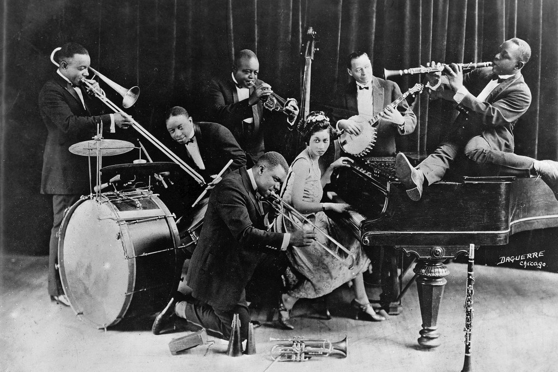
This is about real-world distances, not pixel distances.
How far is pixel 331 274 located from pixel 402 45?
190 centimetres

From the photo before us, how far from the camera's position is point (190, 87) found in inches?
134

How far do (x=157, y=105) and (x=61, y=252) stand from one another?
4.58 feet

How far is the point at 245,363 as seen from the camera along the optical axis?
3.30m

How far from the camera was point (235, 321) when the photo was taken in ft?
10.6

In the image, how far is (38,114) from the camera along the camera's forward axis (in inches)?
134

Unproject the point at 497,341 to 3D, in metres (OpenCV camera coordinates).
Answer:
(1.77, 1.26, 3.46)

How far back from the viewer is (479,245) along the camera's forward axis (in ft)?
10.3

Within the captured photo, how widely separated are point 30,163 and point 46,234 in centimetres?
58

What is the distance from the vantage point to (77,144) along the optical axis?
131 inches

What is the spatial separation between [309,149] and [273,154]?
0.97 feet

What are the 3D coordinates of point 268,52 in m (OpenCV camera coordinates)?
(-0.08, -1.06, 3.41)

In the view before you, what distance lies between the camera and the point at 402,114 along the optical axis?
3426 mm

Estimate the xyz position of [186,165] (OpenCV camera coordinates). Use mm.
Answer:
(-732, -162, 3389)

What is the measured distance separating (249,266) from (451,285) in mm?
1658

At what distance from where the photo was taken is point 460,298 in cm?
347

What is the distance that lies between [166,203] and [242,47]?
4.50 feet

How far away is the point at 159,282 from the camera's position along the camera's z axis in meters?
3.22
